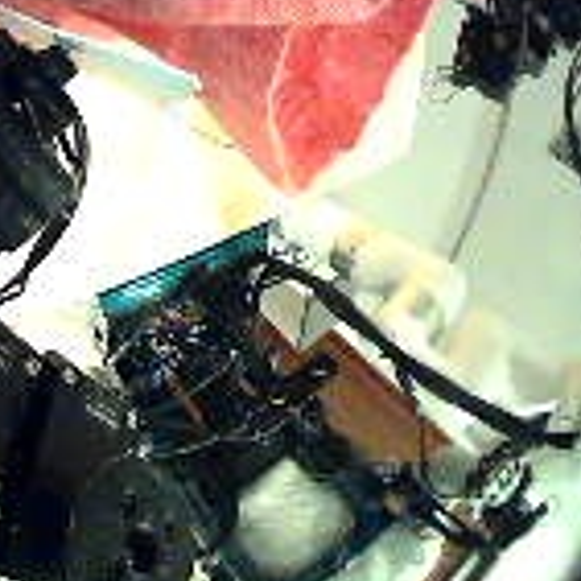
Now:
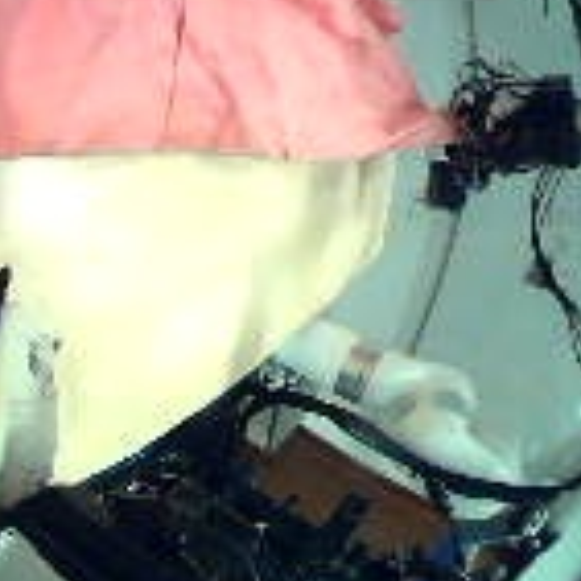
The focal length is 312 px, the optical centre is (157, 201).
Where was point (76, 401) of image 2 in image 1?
[92, 214]
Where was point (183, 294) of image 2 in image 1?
[171, 142]
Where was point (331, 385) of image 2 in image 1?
[328, 261]
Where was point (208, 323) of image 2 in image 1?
[197, 171]
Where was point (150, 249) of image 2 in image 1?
[140, 104]
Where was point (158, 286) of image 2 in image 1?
[149, 132]
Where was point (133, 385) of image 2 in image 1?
[136, 210]
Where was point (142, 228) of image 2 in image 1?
[132, 88]
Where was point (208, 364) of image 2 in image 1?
[201, 209]
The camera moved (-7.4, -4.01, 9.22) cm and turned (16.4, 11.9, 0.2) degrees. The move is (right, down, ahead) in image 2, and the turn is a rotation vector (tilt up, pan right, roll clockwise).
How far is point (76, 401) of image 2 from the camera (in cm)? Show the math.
Same point in image 1: (92, 214)
Lens distortion: too large to triangulate
Depth by eye ≈ 19.5 cm
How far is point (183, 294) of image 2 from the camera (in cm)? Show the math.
Same point in image 1: (171, 142)
Lens distortion: small
With the camera's turn undone = (171, 142) rotated by (-16.4, -11.9, -0.2) degrees = (105, 232)
Shift in x = 105 − 183 = -78 px
Pixels from centre = 105 − 157 = -52 px
Depth = (focal length × move right − pixels from centre × move ahead) ÷ shift = (312 × (-7.4) − (-52) × 9.22) ÷ (-78) = (-2308.8 − (-479.44)) ÷ (-78) = -1829.36 ÷ (-78) = 23.5 cm
